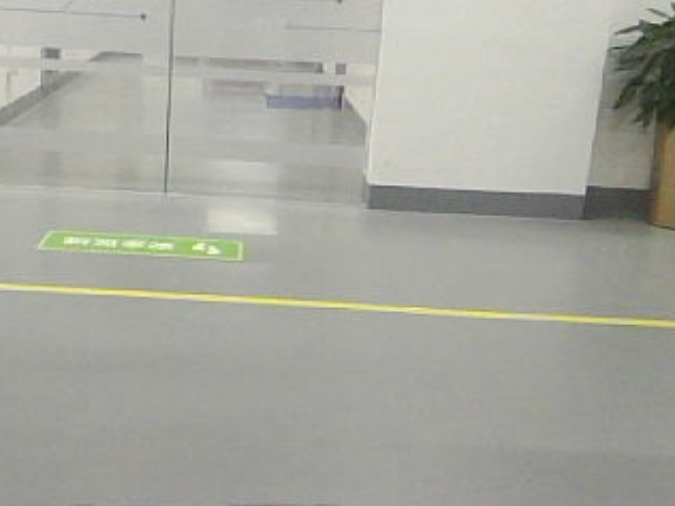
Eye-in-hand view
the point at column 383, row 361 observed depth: 2.88 m.
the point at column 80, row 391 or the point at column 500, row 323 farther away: The point at column 500, row 323.
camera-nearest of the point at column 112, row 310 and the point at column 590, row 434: The point at column 590, row 434.
